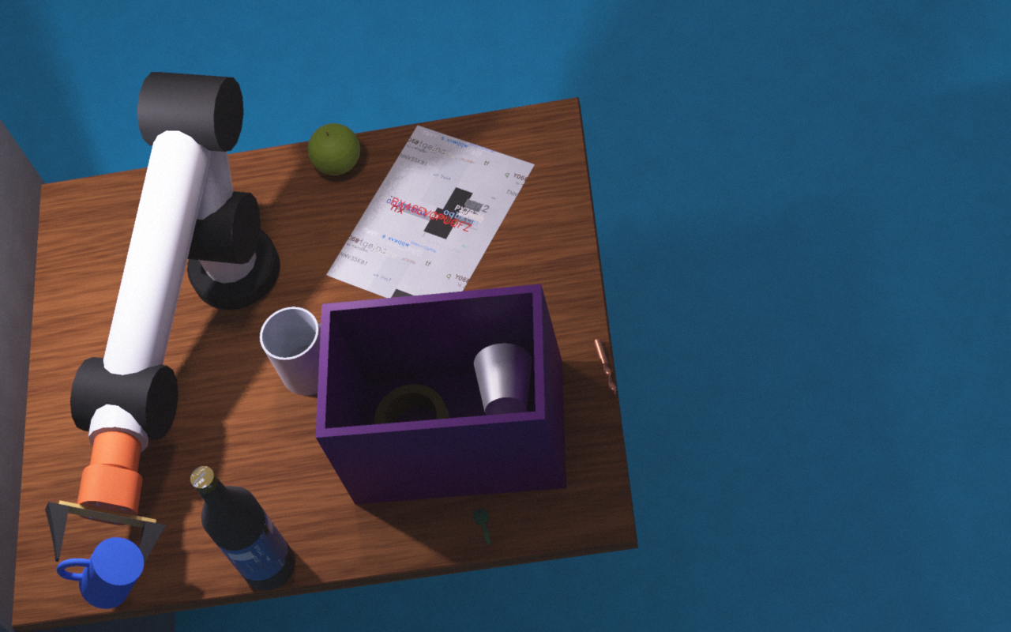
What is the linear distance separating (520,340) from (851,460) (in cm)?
93.7

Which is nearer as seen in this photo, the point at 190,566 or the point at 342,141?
the point at 190,566

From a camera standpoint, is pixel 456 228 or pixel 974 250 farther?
pixel 974 250

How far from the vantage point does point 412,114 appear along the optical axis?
11.767 ft

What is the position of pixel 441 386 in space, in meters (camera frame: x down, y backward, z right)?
(0.102, -2.455, -0.092)

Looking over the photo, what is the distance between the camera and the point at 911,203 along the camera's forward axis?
3.292m

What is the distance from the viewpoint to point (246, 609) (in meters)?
3.092

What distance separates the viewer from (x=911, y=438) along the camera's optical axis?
305.3 cm

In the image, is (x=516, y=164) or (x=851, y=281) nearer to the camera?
(x=516, y=164)

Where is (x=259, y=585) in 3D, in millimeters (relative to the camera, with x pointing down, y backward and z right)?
(370, -2328, -338)

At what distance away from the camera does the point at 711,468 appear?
3.085 metres

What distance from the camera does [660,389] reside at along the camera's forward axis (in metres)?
3.180

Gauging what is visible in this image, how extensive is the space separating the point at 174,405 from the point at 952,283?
1.534 m

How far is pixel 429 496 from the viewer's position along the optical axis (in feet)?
7.769

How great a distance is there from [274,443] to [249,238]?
305mm

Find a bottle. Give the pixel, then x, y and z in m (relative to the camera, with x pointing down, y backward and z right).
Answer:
[243, 532], at (0.278, -2.183, -0.337)

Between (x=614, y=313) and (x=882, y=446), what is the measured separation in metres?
0.572

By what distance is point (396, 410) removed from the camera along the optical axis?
95.57 inches
